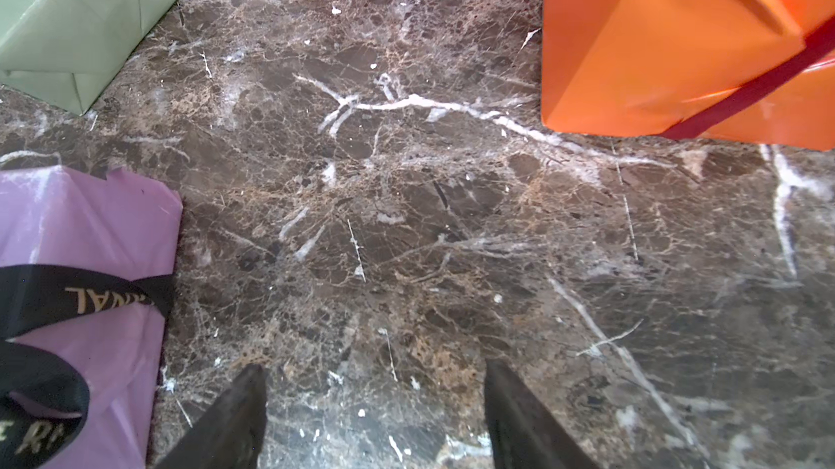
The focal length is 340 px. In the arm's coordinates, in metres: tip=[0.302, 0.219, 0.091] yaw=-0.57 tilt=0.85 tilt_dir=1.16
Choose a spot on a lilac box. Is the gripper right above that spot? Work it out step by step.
Lilac box: pixel (55, 215)
Spot straight below the gripper: (403, 358)
Offset right in the image ≈ -0.134 m
Offset up in the image ≈ 0.052 m
Image right, in the arm's axes = (cos(yaw), sin(yaw)) = (cos(-0.57), sin(-0.57)) = (0.842, -0.540)
Image up, in the arm's axes = (-sin(yaw), cos(yaw)) = (0.540, 0.842)
Move = offset right × image right + offset up × image up = -0.134 × (0.842, -0.540) + 0.052 × (0.540, 0.842) = (-0.085, 0.116) m
Target = tip + move = (0.302, 0.219) + (-0.085, 0.116) = (0.217, 0.335) m
Length of the move = √((-0.085)² + 0.116²) = 0.144 m
Lined up (within 0.02 m)? 0.144 ≥ 0.02, so no
